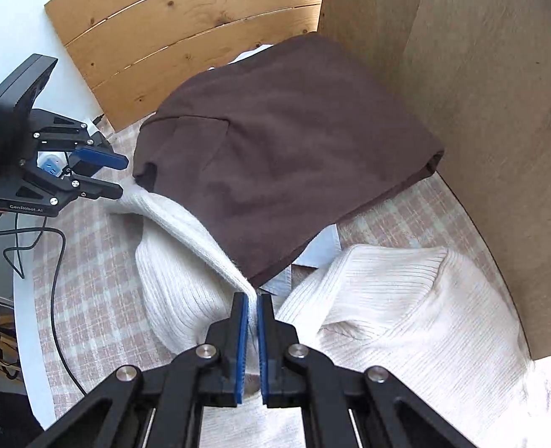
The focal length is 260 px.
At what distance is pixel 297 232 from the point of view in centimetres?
17.5

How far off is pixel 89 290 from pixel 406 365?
0.346 m

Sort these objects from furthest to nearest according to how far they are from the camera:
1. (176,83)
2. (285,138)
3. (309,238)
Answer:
(176,83), (285,138), (309,238)

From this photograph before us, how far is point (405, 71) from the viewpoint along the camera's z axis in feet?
0.733

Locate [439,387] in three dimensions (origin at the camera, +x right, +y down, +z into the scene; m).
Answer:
(0.160, 0.151, 0.172)

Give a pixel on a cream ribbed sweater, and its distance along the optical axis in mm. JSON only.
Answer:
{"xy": [398, 330], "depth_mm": 188}

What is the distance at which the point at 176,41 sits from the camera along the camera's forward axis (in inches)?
11.59

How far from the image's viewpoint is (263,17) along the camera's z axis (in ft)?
1.026

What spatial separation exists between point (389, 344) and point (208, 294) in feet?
0.515

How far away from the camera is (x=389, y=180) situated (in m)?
0.187

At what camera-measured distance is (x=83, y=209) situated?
0.291 meters

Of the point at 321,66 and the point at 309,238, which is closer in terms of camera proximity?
the point at 309,238

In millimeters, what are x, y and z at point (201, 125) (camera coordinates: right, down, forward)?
(-68, -93, 224)

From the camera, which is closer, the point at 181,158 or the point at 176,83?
the point at 181,158

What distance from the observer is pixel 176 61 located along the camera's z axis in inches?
12.51

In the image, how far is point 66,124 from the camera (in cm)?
17.7

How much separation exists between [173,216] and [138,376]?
103 mm

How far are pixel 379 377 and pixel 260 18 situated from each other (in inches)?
17.65
